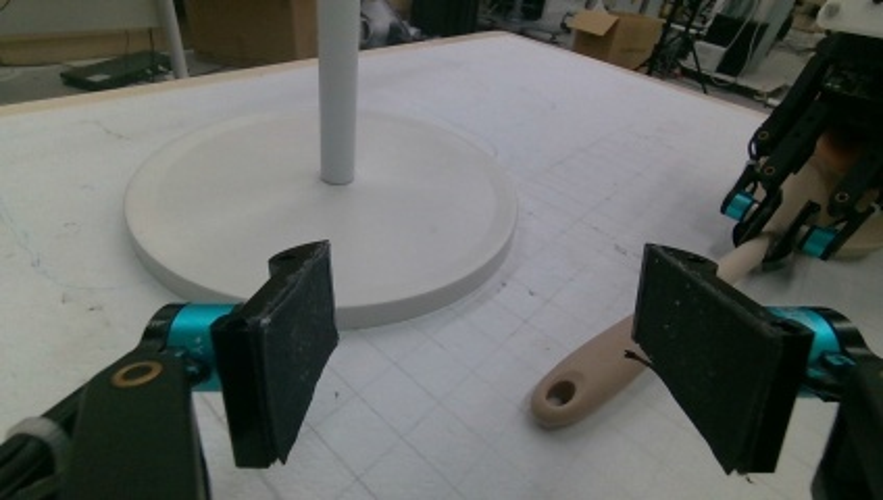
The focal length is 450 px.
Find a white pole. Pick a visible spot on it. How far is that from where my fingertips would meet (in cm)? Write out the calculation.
Where the fingertips would meet: pixel (480, 280), depth ≈ 11.4 cm
White pole: pixel (336, 115), depth ≈ 23.2 cm
Ahead = object depth - fingertip depth = 23.2 - 11.4 = 11.8 cm
Right of the fingertips ≈ -6.4 cm
Down from the fingertips ≈ -7.7 cm
Distance = √(ahead² + right² + down²) = √(11.8² + (-6.4)² + (-7.7)²) = 15.5 cm
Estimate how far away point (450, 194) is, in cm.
26.4
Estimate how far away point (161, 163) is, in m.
0.25
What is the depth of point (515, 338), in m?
0.20
